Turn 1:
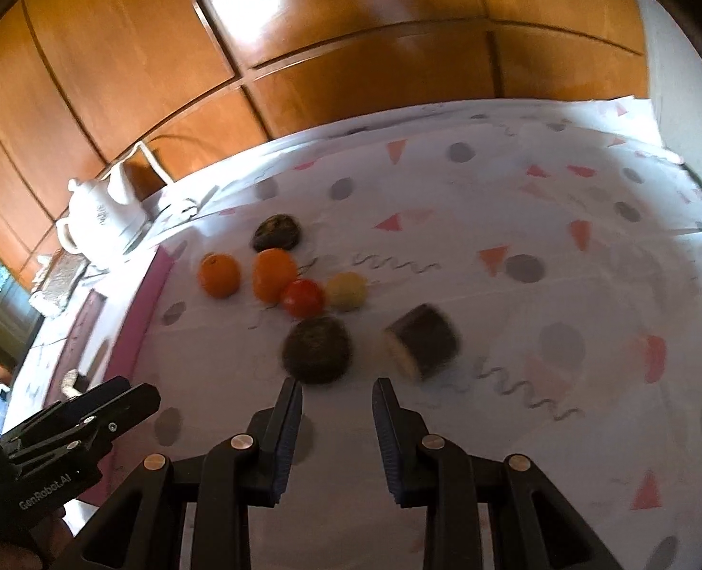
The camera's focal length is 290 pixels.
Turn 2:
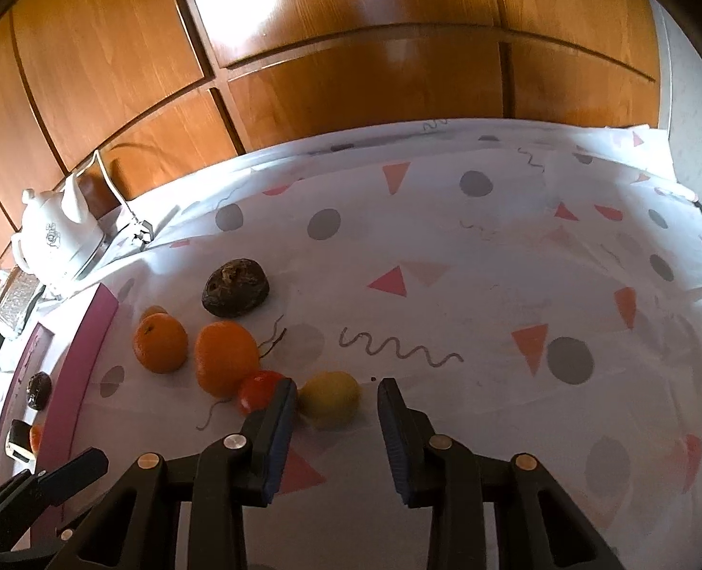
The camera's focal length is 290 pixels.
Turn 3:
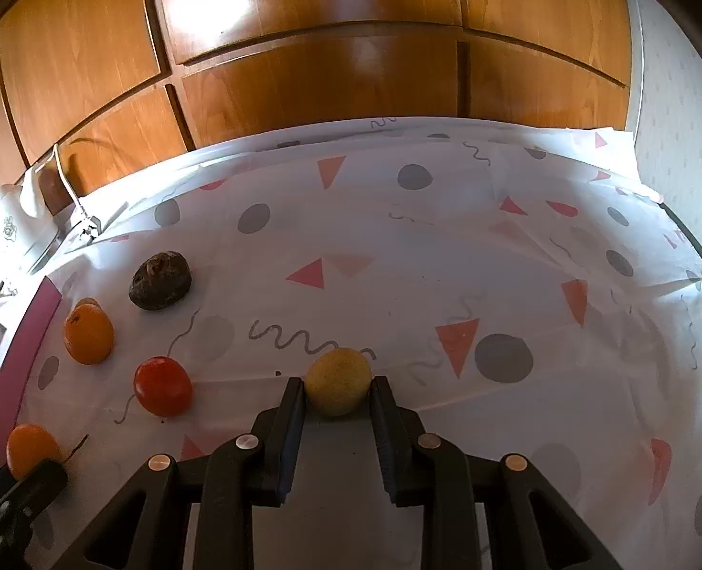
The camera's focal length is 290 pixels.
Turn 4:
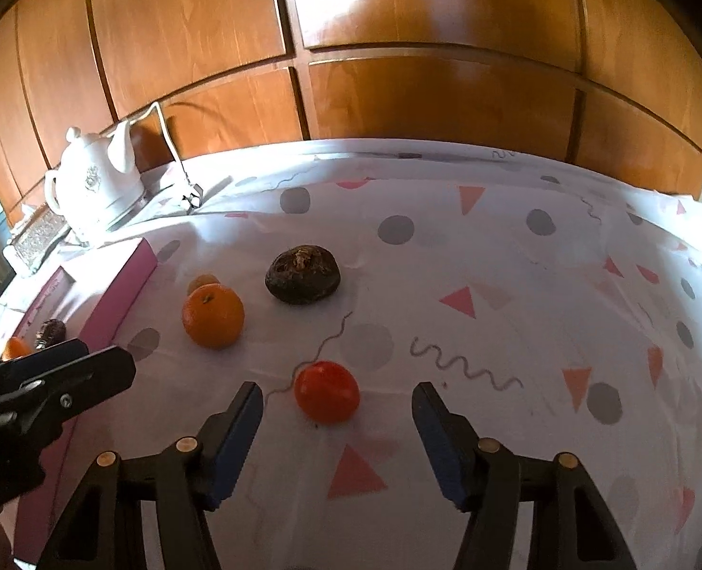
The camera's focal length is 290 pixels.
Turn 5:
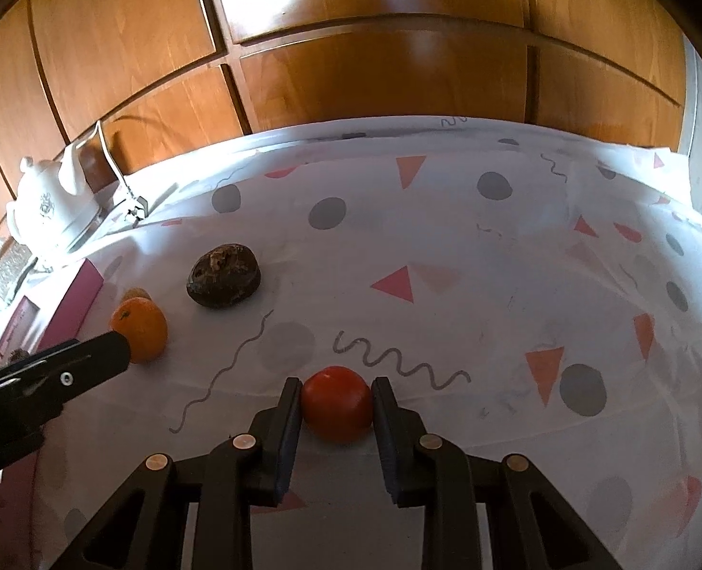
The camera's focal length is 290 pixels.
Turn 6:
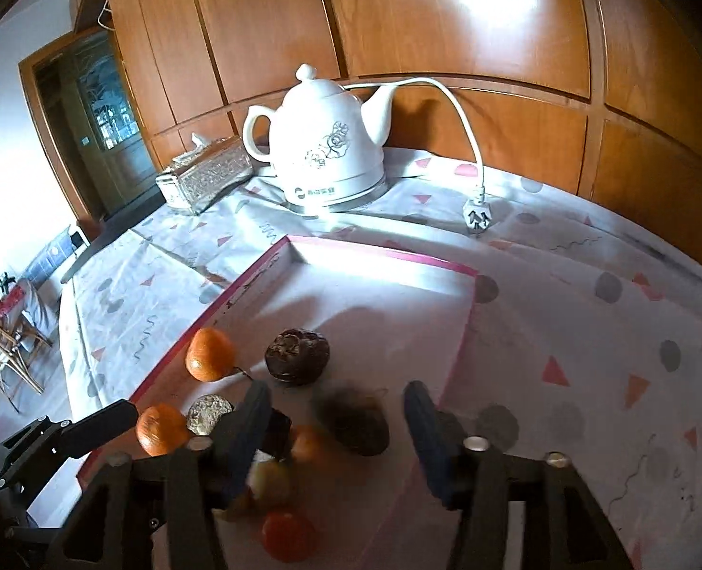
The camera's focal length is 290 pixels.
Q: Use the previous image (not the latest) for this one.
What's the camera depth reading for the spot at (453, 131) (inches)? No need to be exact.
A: 12
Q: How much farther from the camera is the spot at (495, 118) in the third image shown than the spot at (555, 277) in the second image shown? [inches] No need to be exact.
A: 7
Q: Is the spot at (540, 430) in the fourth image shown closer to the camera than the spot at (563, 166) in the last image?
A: yes
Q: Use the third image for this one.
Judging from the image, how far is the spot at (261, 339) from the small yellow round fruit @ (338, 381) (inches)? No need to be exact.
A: 2
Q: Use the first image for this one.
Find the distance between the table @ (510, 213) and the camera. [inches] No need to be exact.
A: 9
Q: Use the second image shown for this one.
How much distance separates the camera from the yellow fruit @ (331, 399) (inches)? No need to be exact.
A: 5
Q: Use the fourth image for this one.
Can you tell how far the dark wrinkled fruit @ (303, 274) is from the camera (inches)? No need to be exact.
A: 7
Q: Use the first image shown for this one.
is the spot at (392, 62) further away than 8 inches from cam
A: yes
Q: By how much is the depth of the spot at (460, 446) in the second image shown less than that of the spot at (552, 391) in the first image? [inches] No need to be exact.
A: 2
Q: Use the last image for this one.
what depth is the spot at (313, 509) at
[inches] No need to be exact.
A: 5
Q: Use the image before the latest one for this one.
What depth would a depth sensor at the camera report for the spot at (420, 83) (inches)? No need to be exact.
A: 12
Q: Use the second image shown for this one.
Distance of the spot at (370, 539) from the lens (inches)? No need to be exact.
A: 3
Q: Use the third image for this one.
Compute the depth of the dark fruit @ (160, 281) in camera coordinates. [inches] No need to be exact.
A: 6
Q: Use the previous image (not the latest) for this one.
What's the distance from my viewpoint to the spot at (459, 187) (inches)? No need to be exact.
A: 9
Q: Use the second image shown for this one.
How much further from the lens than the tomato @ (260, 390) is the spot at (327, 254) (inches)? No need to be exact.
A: 4
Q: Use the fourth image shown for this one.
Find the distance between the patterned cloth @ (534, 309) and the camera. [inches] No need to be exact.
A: 7
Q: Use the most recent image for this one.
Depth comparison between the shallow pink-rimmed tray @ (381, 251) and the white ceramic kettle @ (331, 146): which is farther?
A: white ceramic kettle
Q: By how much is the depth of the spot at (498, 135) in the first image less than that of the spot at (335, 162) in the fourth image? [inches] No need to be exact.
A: 3
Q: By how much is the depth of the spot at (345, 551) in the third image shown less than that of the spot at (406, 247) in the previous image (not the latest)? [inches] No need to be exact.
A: 5
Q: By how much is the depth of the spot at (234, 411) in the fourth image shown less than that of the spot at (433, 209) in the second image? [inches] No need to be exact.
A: 6
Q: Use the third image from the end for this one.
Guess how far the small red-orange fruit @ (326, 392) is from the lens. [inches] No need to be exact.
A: 5
